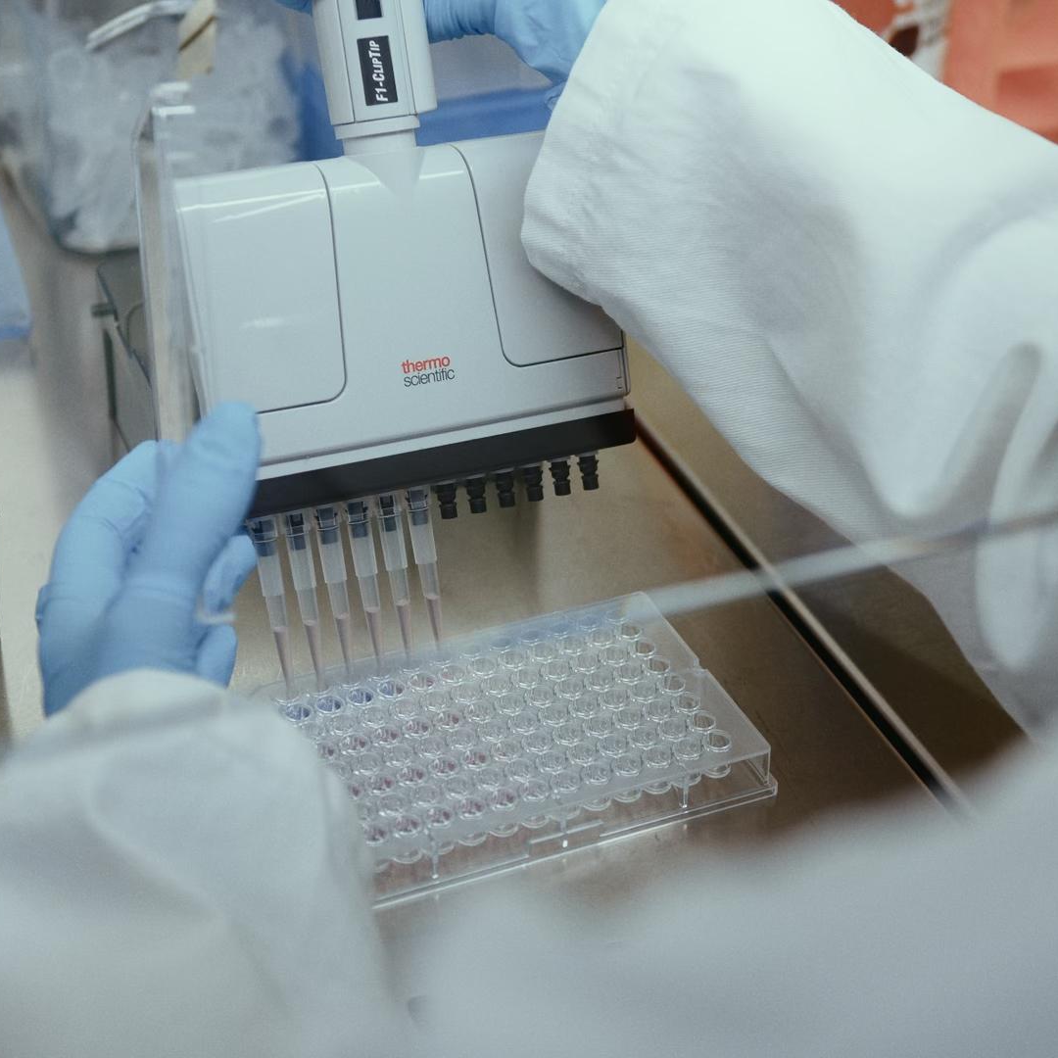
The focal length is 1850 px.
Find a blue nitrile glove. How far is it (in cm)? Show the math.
Position in the image: (153, 563)
Edge pixels: (51, 714), (250, 408)
Size in pixels = √((250 - 51)² + (714 - 408)²) = 365 px
True size ≈ 10.8 cm
Distance from the camera = focal length · true size / size in pixels = 1850 · 10.8 / 365 = 54.7 cm
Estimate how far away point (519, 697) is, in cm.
67.5
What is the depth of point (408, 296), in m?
0.72
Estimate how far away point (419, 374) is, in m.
0.72
